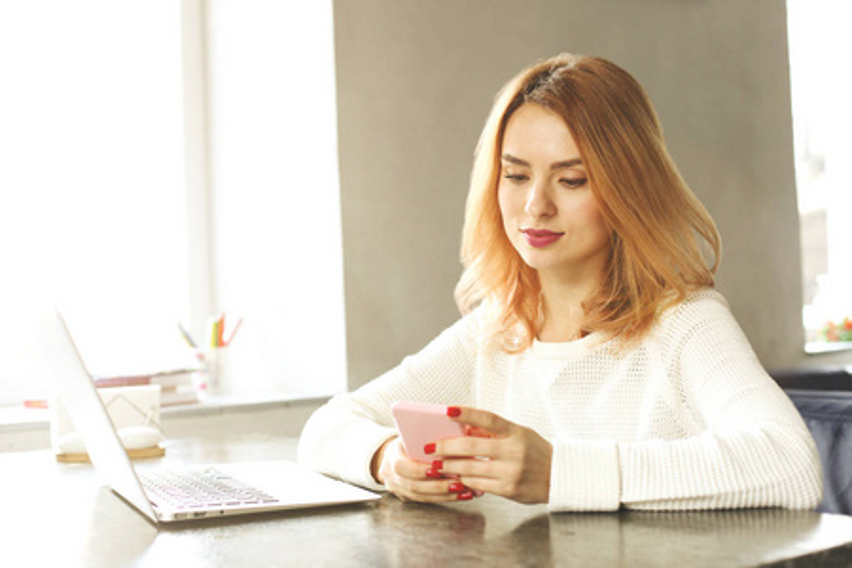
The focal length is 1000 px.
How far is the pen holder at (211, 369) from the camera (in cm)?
264.3
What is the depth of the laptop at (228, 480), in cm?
108.9
